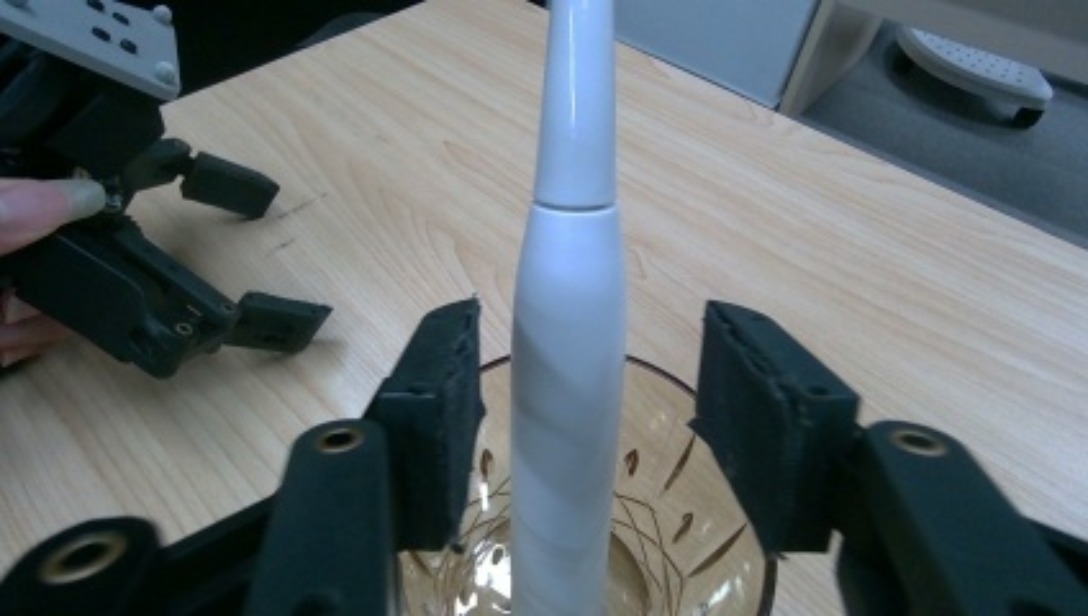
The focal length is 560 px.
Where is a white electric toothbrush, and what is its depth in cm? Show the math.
Pixel: (573, 288)
Endpoints: (514, 308), (624, 308)
Apparent size = 624 - 514 = 110 px
Actual size ≈ 1.8 cm
Distance from the camera = focal length · actual size / apparent size = 560 · 1.8 / 110 = 9.2 cm
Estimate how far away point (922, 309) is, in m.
0.277
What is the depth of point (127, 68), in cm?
16.6
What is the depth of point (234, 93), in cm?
37.7
